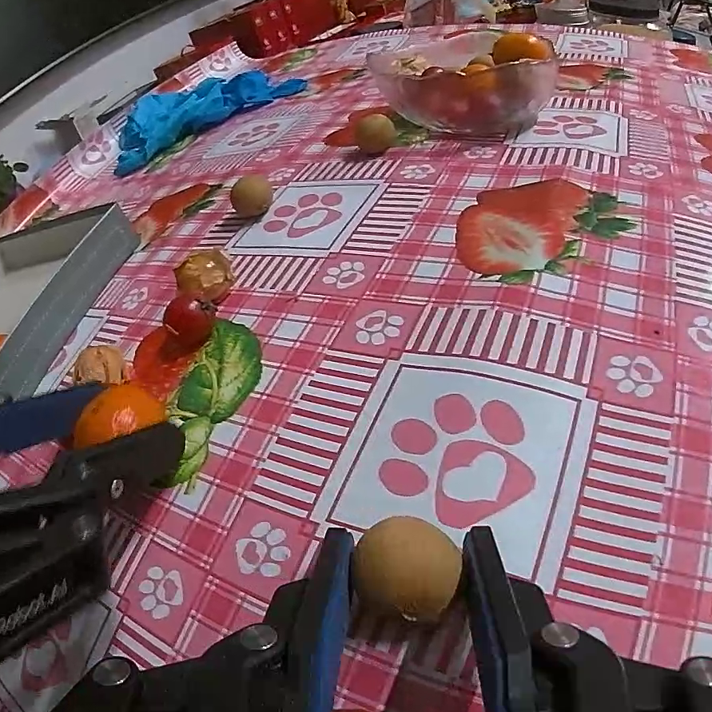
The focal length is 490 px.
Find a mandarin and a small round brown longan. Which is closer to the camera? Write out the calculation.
Mandarin: at (117, 412), depth ≈ 15.4 cm
Small round brown longan: at (407, 567), depth ≈ 10.5 cm
Comparison: 10.5 < 15.4
Closer: small round brown longan
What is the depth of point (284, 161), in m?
0.30
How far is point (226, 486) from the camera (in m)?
0.16
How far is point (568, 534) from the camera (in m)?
0.13
